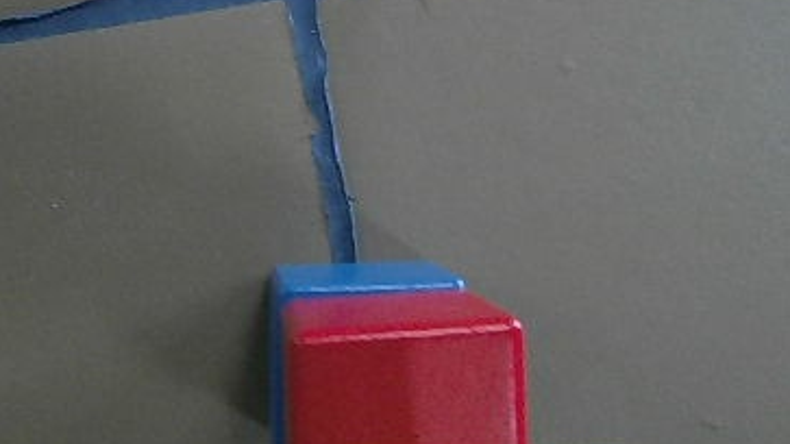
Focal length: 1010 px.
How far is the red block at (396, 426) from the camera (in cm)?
21.1
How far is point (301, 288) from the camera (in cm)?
25.1
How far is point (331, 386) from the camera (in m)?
0.208
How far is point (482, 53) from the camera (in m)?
0.294
